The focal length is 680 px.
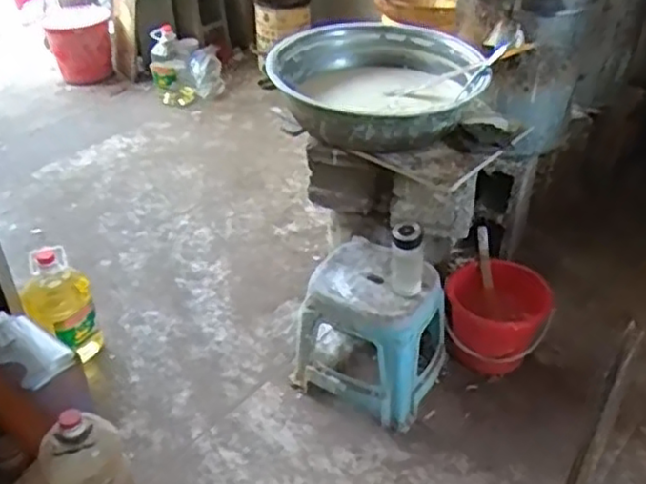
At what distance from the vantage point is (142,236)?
2.445 metres

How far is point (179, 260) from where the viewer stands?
230.6 centimetres

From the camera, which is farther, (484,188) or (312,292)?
(484,188)

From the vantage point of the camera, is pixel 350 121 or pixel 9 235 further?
pixel 9 235

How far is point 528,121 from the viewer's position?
1972 mm

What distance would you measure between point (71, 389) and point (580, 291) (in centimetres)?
165.1

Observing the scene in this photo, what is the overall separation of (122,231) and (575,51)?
5.347 ft

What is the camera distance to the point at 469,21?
1.927m

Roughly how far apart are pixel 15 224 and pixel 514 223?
183.7cm

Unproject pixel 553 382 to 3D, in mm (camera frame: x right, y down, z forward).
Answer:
(628, 384, 1848)

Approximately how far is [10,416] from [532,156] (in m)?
1.585

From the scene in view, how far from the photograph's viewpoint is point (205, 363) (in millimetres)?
1910

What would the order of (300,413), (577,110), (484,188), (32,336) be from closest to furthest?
(32,336)
(300,413)
(484,188)
(577,110)

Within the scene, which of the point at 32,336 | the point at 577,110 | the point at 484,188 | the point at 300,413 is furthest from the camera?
the point at 577,110

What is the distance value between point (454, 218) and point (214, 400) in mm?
795

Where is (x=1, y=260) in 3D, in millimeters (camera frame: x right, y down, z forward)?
(-776, 45, 1632)

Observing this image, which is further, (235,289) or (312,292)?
(235,289)

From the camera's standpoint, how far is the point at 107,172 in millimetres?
2835

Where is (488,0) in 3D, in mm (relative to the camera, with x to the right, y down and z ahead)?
(458, -669, 1873)

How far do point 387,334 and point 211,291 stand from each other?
787mm

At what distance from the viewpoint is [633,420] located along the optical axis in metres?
1.782

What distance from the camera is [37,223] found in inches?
100.82

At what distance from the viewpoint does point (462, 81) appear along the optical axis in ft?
6.071
